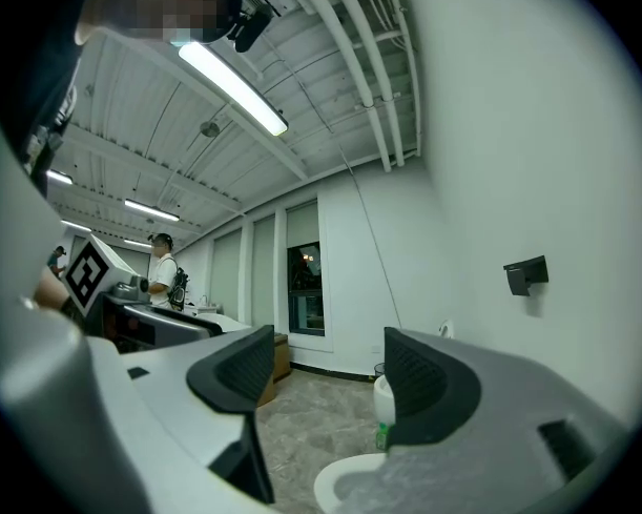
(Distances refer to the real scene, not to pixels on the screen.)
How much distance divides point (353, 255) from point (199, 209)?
365.9cm

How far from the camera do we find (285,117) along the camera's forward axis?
1.398m

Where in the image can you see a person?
(161,264)

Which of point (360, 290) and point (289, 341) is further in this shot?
point (289, 341)

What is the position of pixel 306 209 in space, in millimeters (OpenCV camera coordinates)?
(-261, -829, 2682)

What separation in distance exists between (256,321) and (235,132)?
119.55 inches

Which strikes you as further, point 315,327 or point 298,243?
point 298,243

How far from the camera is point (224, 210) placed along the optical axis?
10.785ft

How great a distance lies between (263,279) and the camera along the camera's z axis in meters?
2.884

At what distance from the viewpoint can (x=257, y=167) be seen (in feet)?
7.053

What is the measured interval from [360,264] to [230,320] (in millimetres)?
2703

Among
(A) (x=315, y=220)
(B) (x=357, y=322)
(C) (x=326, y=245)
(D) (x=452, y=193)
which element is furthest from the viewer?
(A) (x=315, y=220)

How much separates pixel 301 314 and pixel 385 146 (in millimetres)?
2606

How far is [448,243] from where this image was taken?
1.384 metres

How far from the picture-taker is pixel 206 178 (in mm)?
2180

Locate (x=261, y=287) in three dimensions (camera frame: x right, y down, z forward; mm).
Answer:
(-1135, 582, 2874)

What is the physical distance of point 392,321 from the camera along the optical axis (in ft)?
5.133

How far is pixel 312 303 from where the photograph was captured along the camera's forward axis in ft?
7.903
